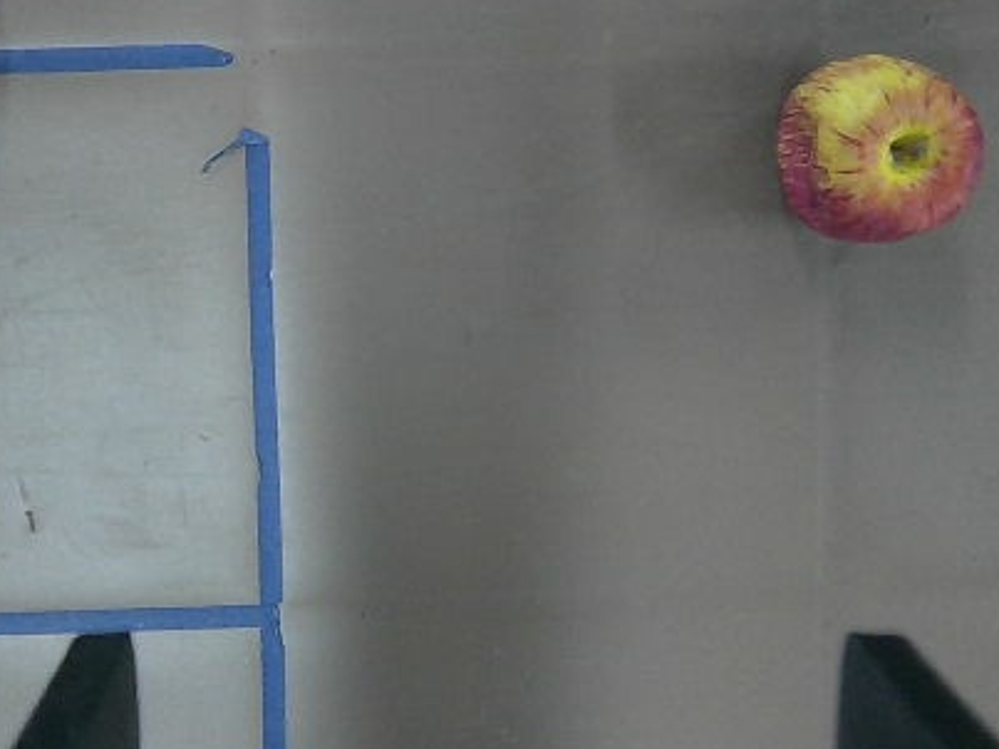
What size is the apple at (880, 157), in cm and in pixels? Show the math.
Physical size ≈ 6.9 cm
Opposite edges: (880, 55), (880, 241)
Size in pixels = 241 - 55 = 186 px
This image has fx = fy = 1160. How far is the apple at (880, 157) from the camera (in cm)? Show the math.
Distance from the camera = focal length · physical size / size in pixels = 1160 · 6.9 / 186 = 43.0 cm
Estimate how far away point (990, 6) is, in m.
0.479
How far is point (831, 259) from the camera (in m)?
0.489
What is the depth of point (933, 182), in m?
0.424
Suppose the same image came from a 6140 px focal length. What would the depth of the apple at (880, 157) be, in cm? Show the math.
Distance from the camera = focal length · physical size / size in pixels = 6140 · 6.9 / 186 = 227.8 cm
